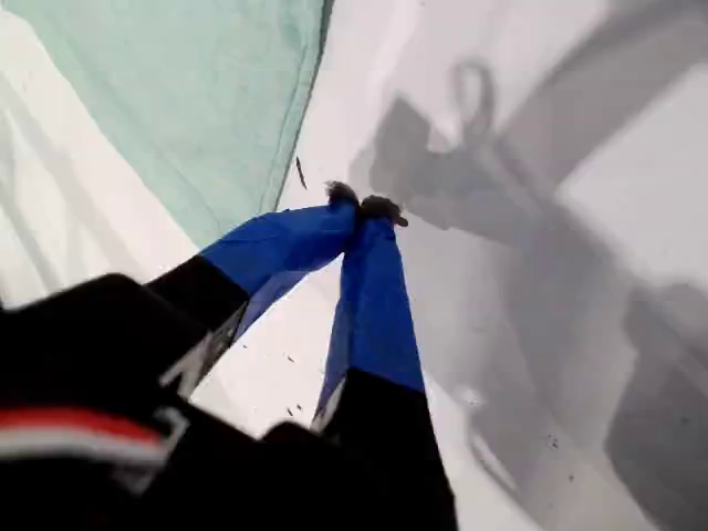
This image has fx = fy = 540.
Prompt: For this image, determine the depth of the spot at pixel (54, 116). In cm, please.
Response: 38.5 cm

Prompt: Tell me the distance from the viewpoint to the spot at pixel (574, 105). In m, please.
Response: 0.134 m

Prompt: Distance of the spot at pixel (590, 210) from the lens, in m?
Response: 0.139 m

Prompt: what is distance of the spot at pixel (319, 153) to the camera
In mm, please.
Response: 200 mm

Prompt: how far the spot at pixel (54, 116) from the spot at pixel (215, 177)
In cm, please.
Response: 20.4 cm

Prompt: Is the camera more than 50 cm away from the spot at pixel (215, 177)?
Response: No

